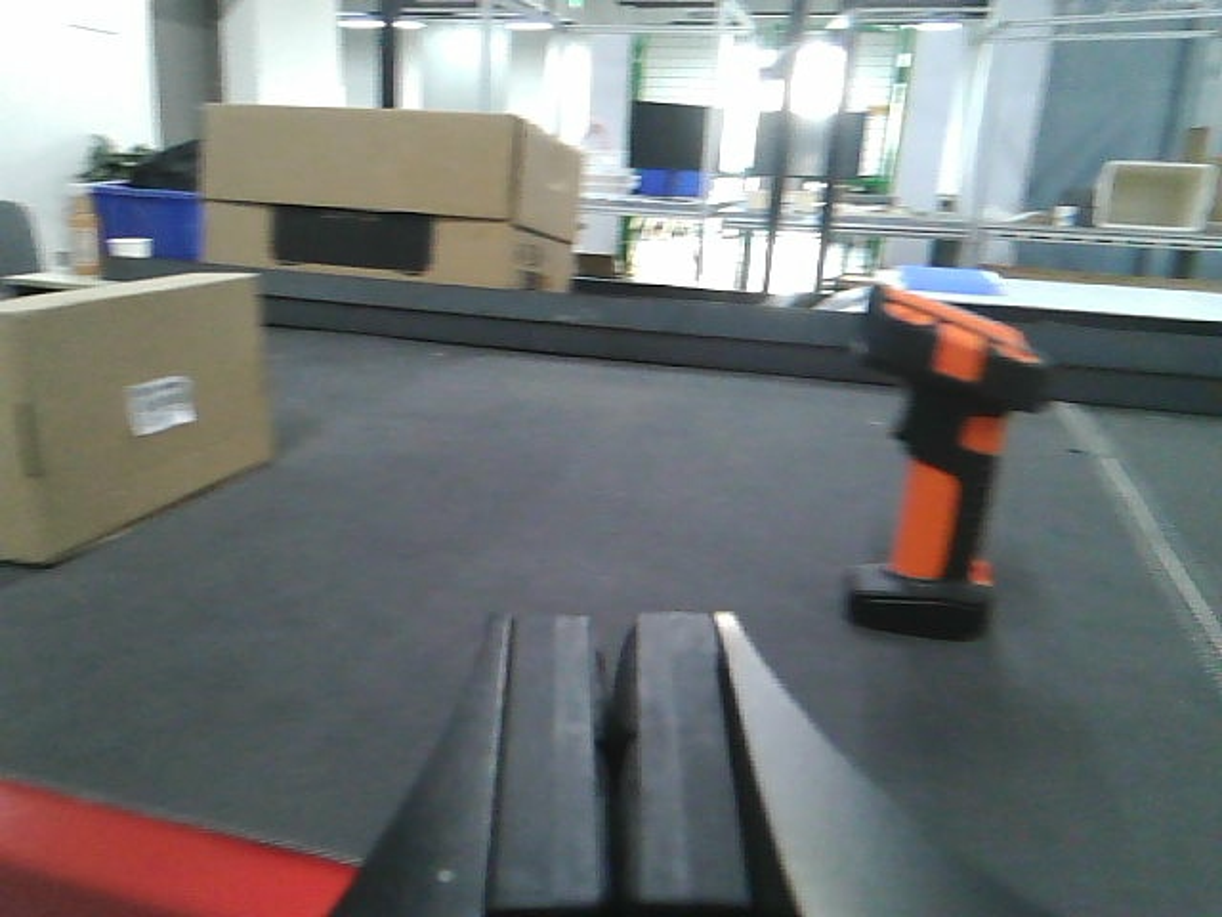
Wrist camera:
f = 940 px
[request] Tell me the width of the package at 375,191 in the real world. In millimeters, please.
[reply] about 213 millimeters
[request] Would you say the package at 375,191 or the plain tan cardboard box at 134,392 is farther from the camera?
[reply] the package
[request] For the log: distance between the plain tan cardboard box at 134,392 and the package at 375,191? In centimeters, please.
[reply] about 70.2 centimeters
